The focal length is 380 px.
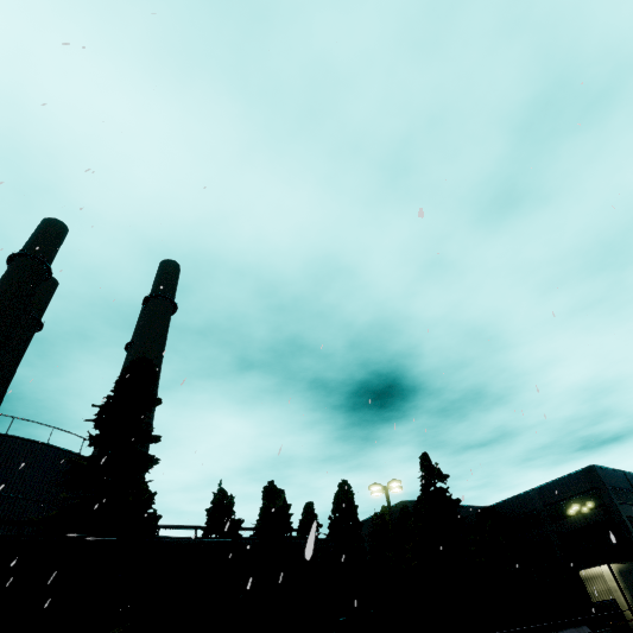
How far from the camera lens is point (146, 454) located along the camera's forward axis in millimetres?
21728

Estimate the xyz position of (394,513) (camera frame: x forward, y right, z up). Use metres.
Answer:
(46.30, 9.95, -24.55)

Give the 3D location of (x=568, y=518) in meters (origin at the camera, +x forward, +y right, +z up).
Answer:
(43.25, 30.36, -24.21)

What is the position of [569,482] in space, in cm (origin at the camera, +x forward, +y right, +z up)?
(4427, 3118, -2037)

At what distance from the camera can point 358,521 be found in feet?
122

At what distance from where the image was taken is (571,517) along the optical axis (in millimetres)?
42984

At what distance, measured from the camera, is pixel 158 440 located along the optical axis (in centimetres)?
2293

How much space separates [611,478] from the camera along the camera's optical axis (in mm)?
43361

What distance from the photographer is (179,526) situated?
10.5m

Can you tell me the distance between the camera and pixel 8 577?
811 centimetres

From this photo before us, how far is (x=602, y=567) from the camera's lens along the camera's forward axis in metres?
32.8

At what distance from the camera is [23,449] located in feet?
73.8

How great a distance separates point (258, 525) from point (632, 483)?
151 ft
